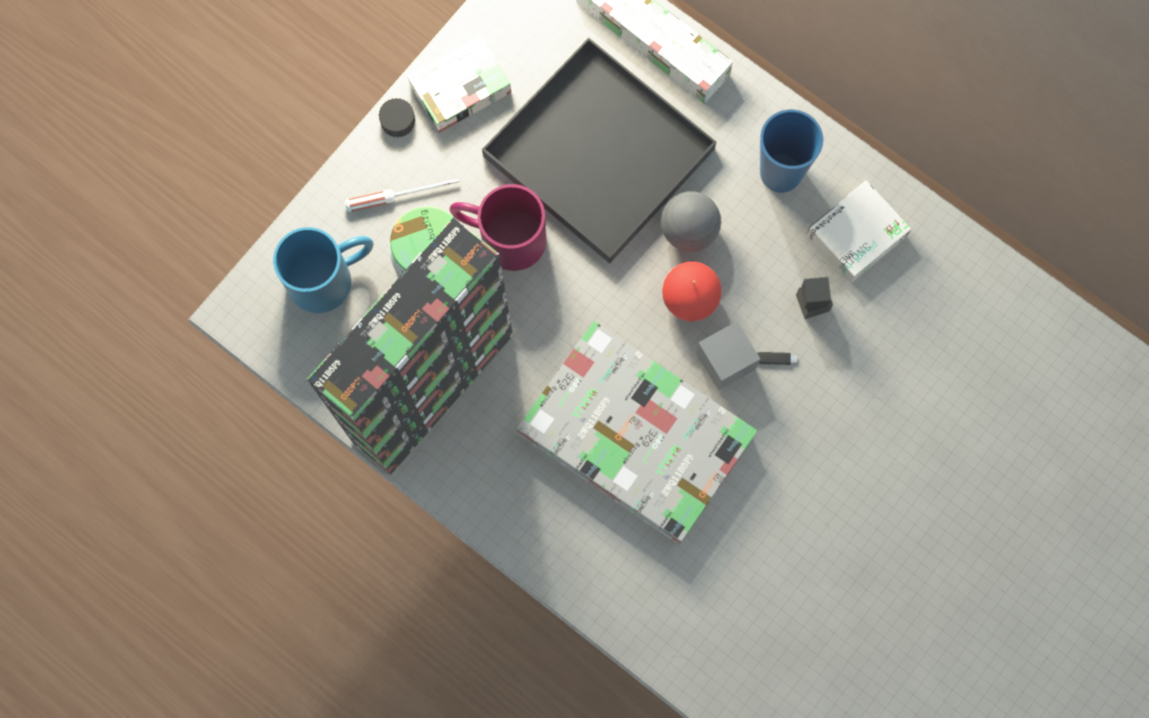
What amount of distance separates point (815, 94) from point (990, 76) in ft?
1.449

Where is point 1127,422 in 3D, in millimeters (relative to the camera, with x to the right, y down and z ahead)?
(602, 69, 1838)

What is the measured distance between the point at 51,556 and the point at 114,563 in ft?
0.301

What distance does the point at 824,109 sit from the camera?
2.584 meters

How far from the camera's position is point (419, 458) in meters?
1.835

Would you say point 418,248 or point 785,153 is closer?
point 418,248

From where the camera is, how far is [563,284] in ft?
6.170

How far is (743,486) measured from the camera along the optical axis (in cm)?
182.5

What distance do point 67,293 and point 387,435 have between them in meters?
1.023

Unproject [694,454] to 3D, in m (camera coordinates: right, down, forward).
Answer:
(0.128, 0.102, 1.801)

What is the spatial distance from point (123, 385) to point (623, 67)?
993 mm

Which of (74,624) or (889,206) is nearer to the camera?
(889,206)

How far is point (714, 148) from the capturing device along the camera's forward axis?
190.9 cm

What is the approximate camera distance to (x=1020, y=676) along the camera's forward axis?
1775mm

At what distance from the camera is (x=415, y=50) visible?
102.87 inches

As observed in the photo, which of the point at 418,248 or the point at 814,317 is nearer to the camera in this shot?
the point at 418,248

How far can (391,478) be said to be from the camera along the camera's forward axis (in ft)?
6.005
